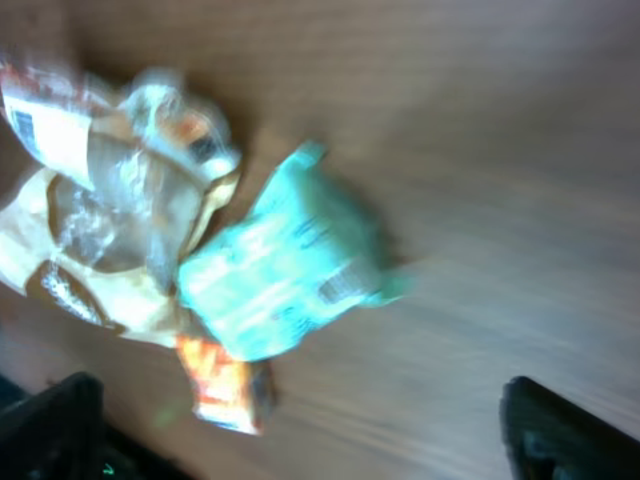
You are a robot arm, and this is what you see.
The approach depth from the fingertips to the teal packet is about 11.1 centimeters.
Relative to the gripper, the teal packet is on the left.
